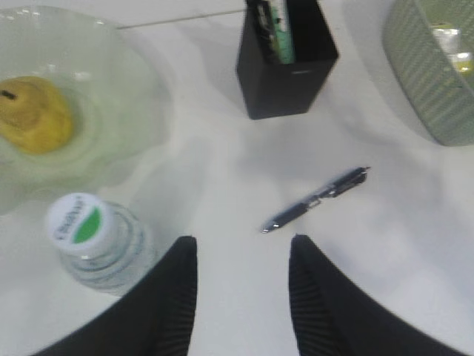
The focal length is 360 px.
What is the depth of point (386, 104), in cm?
45.8
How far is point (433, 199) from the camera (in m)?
0.417
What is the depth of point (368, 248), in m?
0.385
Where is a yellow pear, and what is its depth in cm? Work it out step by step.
Position in the image: (33, 115)
Edge pixels: (37, 77), (37, 153)
Span in the image = 153 - 77 = 76 px
Actual span ≈ 7.1 cm
Distance from the camera = focal length * actual span / span in the image = 360 * 7.1 / 76 = 33.6 cm
